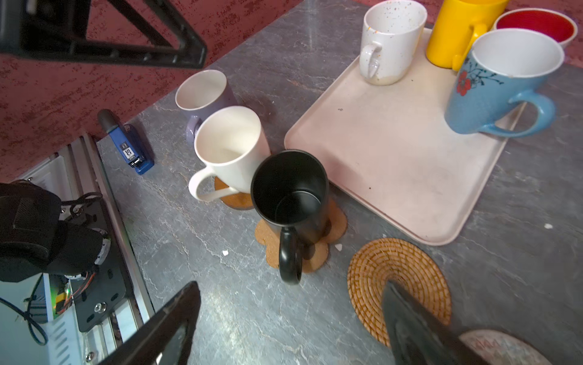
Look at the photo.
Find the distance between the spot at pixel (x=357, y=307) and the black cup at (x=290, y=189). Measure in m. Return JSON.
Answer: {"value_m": 0.152}
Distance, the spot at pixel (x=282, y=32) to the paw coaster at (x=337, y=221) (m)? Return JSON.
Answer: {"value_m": 0.493}
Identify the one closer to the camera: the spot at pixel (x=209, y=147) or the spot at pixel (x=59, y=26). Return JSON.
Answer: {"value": "spot at pixel (x=59, y=26)"}
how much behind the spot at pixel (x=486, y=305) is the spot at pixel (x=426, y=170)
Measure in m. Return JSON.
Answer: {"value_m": 0.077}
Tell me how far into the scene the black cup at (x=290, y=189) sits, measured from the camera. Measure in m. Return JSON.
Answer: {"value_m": 0.282}
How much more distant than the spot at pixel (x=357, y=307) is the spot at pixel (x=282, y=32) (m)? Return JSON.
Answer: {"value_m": 0.307}
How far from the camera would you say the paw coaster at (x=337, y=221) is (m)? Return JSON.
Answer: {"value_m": 0.278}
